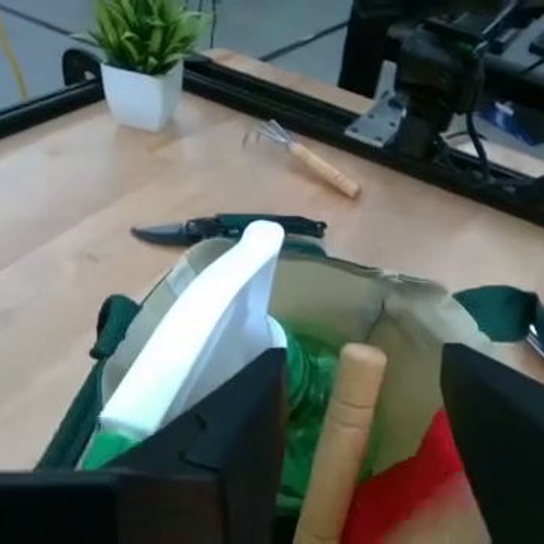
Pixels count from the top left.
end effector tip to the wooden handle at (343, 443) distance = 7 cm
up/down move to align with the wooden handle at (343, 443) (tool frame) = down: 6 cm
